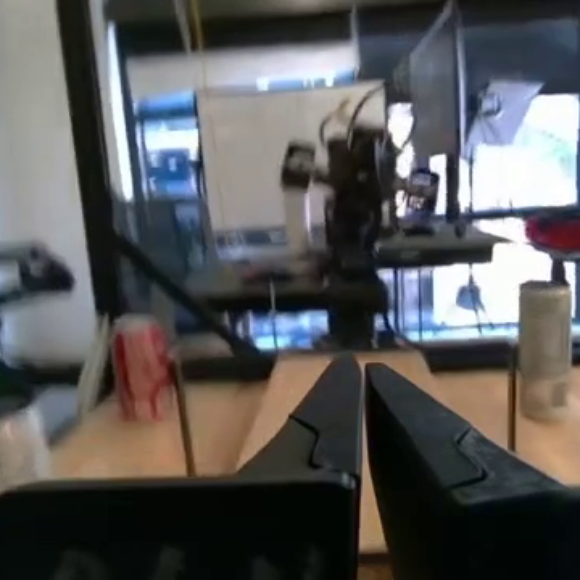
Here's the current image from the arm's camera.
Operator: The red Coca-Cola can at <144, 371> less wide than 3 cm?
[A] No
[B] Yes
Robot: A
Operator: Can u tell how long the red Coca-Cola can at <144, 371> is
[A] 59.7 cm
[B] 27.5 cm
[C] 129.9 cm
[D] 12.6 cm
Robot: D
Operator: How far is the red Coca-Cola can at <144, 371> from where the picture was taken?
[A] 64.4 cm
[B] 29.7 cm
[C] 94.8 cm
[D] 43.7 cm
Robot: A
